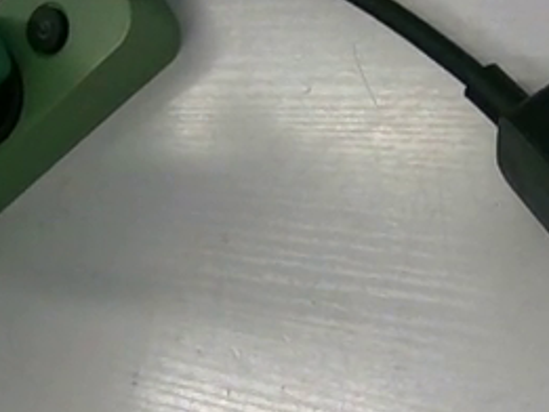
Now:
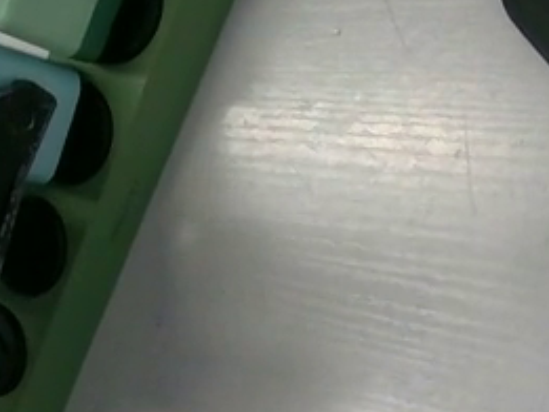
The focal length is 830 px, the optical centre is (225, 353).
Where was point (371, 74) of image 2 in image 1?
[342, 128]
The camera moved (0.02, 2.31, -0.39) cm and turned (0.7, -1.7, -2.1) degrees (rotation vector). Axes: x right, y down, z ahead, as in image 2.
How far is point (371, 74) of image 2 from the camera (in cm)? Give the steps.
Match in image 1: (342, 128)
Lens distortion: small
Corrected for the turn = (342, 128) rotated by (-0.7, 1.7, 2.1) degrees = (375, 143)
Shift in y = 143 - 74 = 69 px
Pixels from centre = 143 - 353 = -210 px
Depth = (focal length · move down - pixels from centre · move ahead) / shift = (830 · 2.31 - (-210) · (-0.39)) / 69 = (1917.3 - 81.9) / 69 = 1835.4 / 69 = 26.6 cm
